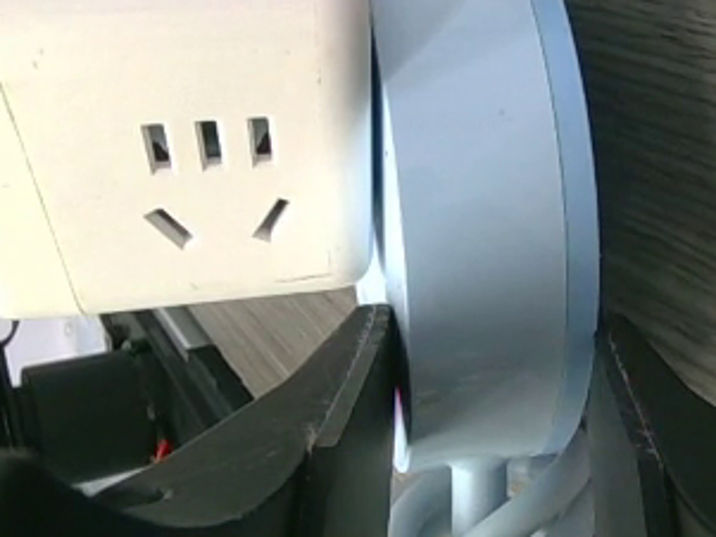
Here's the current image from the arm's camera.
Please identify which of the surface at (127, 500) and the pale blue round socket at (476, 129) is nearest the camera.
the surface at (127, 500)

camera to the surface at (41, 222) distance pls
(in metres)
about 0.132 m

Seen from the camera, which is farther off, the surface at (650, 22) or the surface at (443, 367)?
the surface at (650, 22)

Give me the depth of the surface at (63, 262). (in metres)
about 0.137 m

